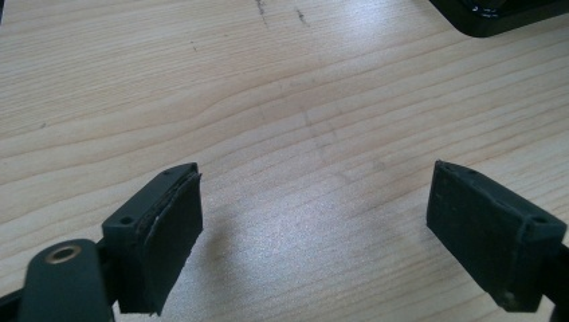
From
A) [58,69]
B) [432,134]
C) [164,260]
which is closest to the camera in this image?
[164,260]

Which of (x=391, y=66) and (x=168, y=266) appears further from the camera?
(x=391, y=66)

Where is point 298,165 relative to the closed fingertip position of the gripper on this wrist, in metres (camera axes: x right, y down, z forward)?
(-0.004, -0.006, 0.011)

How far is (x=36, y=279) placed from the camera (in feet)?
0.173

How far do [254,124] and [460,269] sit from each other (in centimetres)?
10.1

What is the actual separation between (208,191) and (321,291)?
0.059 meters

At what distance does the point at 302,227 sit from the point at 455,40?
13.2 centimetres

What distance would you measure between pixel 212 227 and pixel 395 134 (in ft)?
0.288

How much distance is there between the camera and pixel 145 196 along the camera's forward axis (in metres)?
0.072

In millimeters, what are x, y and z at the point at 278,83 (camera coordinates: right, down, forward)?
(-3, -39, 146)

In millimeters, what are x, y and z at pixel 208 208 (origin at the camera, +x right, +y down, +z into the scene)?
(-31, 19, 117)

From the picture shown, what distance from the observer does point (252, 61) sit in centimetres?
15.3

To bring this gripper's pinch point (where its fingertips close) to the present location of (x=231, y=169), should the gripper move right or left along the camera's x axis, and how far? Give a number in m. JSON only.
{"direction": "left", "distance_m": 0.032}

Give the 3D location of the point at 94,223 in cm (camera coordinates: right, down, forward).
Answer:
(-7.6, 2.5, 11.5)

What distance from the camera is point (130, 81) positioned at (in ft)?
0.488

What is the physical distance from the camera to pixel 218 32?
164 millimetres

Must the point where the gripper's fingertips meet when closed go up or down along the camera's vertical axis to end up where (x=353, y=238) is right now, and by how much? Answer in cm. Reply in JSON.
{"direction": "down", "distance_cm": 2.2}

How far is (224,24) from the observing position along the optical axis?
167 millimetres

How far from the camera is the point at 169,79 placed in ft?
0.489

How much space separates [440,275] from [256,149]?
86 mm

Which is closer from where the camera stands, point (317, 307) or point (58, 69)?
point (317, 307)

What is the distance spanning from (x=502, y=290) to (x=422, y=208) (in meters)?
0.054

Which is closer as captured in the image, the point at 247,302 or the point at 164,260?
the point at 164,260

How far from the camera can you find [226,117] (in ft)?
0.450

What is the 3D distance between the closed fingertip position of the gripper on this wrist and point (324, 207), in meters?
0.013

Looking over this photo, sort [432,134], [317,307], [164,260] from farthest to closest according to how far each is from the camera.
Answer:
1. [432,134]
2. [317,307]
3. [164,260]

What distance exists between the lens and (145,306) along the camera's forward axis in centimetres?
6.4
